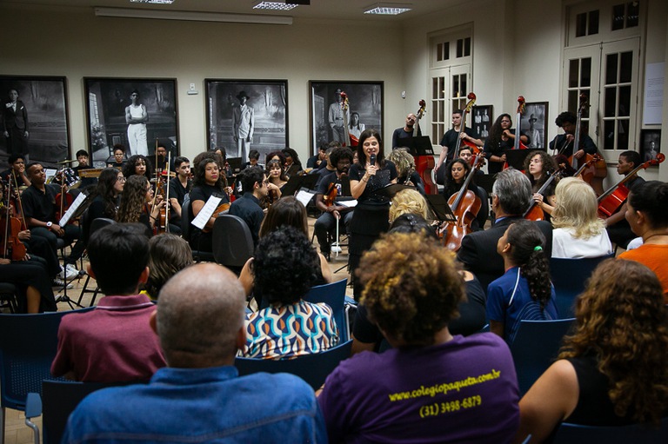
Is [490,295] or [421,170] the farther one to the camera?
[421,170]

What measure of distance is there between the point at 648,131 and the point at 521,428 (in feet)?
22.8

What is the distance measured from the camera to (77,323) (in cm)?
190

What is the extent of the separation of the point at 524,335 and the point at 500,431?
0.88 m

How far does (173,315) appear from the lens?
1.20 meters

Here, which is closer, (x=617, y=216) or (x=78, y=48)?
(x=617, y=216)

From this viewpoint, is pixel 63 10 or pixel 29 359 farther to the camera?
pixel 63 10

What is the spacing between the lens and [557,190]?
11.6ft

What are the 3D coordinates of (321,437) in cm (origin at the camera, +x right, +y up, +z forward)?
(-3, -44, 122)

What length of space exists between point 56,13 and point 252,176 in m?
7.44

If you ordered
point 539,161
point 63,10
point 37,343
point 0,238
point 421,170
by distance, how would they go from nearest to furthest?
1. point 37,343
2. point 0,238
3. point 539,161
4. point 421,170
5. point 63,10

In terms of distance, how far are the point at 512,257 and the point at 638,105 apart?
6.13 meters

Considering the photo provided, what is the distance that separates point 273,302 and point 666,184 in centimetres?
194

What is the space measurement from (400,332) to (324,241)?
5.40 meters

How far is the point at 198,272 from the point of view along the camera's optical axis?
1260mm

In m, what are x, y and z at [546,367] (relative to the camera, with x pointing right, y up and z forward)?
(0.83, -0.56, 2.31)

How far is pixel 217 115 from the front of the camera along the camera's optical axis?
11516 mm

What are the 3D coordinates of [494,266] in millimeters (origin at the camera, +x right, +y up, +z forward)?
(831, -230, 3084)

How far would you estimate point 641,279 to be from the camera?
1562mm

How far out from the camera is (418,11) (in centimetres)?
1130

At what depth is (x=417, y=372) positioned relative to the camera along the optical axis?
133 cm

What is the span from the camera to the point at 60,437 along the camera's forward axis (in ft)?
6.01

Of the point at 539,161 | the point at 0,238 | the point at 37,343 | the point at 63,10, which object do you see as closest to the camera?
the point at 37,343
